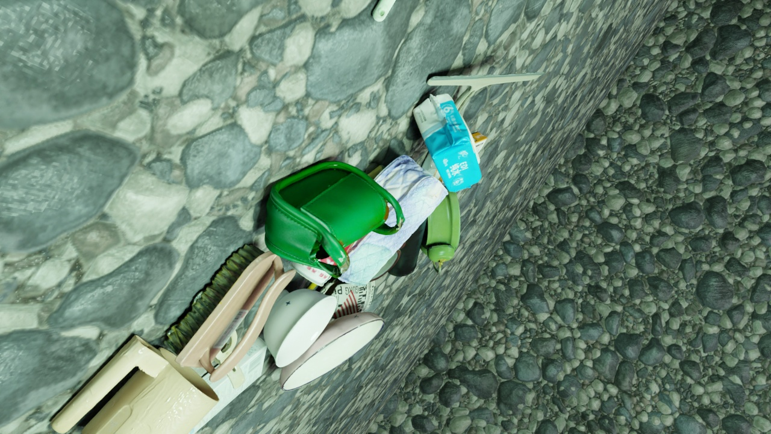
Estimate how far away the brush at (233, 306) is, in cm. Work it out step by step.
Opposite edges: (279, 256), (190, 368)
Physical size across the view ≈ 15.1 cm
Apparent size = √((279 - 190)² + (368 - 256)²) = 143 px
Focal length ≈ 550 px
Distance = focal length · physical size / apparent size = 550 · 15.1 / 143 = 58.1 cm
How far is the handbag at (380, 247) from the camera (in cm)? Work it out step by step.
Opposite edges: (429, 174), (339, 279)
Physical size across the view ≈ 19.4 cm
Apparent size = √((429 - 339)² + (279 - 174)²) = 138 px
Distance = focal length · physical size / apparent size = 550 · 19.4 / 138 = 77.3 cm
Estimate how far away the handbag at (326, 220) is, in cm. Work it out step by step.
Opposite edges: (265, 220), (404, 220)
Physical size across the view ≈ 15.0 cm
Apparent size = 404 - 265 = 139 px
Distance = focal length · physical size / apparent size = 550 · 15.0 / 139 = 59.4 cm
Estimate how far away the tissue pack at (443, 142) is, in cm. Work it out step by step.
Opposite edges: (430, 95), (468, 187)
Physical size across the view ≈ 14.2 cm
Apparent size = √((468 - 430)² + (187 - 95)²) = 100 px
Distance = focal length · physical size / apparent size = 550 · 14.2 / 100 = 78.1 cm
